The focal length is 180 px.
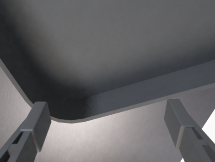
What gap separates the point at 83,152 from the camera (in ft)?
1.088

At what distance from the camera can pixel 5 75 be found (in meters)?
0.251

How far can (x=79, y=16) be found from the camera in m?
0.209

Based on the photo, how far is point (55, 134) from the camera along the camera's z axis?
0.308 m

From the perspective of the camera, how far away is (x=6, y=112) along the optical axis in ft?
0.935

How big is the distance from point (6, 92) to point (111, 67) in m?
0.159

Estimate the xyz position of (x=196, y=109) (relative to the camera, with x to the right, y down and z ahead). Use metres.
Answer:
(0.137, 0.044, 0.281)

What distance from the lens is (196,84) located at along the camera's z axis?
0.208 m

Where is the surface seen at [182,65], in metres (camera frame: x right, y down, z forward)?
(0.100, -0.020, 0.240)

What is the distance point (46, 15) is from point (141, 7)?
0.352ft

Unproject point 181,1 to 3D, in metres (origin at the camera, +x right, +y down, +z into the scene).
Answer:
(0.082, -0.087, 0.201)

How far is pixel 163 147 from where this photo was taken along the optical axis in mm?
324

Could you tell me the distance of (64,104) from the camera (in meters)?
0.254

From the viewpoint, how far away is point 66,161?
0.345 meters
